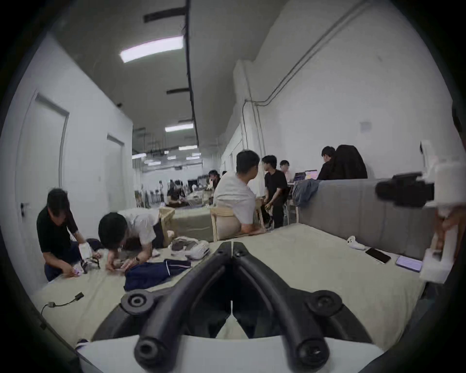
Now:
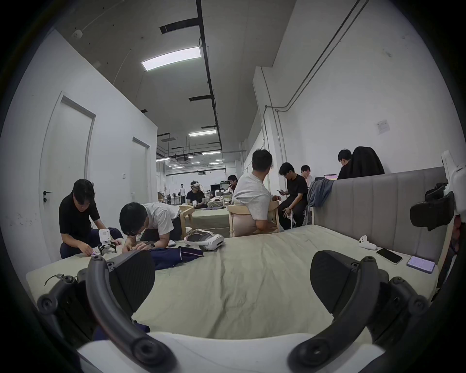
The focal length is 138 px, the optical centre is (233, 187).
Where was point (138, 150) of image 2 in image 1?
[113, 149]
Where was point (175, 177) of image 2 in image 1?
[152, 174]
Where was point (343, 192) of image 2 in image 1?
[330, 193]
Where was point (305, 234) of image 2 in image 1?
[292, 234]
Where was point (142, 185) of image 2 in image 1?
[118, 186]
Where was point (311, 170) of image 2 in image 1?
[290, 165]
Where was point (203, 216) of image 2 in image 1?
[184, 217]
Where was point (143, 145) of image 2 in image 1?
[117, 142]
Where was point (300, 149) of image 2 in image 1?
[279, 144]
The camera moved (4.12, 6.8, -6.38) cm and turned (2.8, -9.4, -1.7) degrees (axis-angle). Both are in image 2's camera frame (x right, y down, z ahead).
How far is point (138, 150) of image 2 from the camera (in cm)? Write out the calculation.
Match in image 1: (113, 149)
Lens distortion: too large to triangulate
Estimated depth ≈ 287.6 cm
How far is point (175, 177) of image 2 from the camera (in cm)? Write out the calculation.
Match in image 1: (152, 174)
Lens distortion: too large to triangulate
Estimated depth ≈ 710.3 cm
